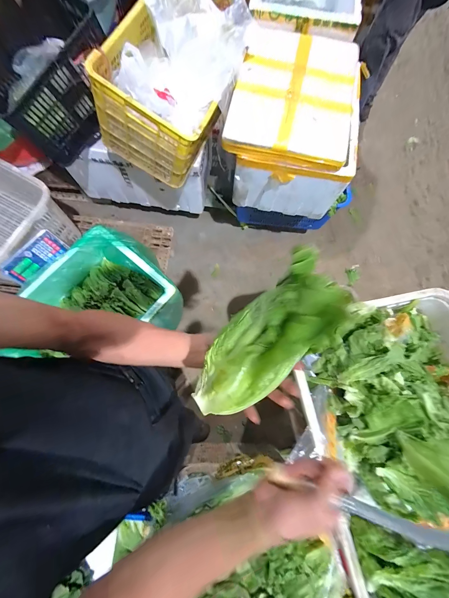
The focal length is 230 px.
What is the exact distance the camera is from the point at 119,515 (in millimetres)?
364

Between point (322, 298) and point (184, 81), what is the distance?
1.129 meters

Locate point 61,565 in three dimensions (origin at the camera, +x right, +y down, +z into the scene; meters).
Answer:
(-0.175, 0.286, 0.252)

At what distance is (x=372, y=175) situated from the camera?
183.3cm

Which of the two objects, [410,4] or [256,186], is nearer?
[256,186]

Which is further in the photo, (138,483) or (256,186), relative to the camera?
(256,186)

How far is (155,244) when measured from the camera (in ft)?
4.817

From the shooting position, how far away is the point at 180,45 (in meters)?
0.877

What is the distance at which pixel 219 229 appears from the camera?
1694 millimetres

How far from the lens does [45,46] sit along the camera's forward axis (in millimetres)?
841

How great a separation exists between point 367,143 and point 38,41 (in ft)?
6.685

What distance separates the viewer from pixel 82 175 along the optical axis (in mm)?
1311

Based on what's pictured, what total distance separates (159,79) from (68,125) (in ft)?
1.413

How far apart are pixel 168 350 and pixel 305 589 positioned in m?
0.642

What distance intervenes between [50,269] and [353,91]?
1.411 meters

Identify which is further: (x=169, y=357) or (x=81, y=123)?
(x=81, y=123)

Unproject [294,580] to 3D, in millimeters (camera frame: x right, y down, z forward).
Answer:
(160, 644, 536)

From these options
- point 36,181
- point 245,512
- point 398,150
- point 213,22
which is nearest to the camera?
point 245,512

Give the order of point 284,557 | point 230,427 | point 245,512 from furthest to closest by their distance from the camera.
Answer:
1. point 230,427
2. point 284,557
3. point 245,512

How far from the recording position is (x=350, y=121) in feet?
2.920

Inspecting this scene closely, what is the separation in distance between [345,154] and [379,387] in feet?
2.753

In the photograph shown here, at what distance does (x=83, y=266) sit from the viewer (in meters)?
1.093

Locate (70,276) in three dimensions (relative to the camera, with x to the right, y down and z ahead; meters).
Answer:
(-0.715, -0.104, 1.088)
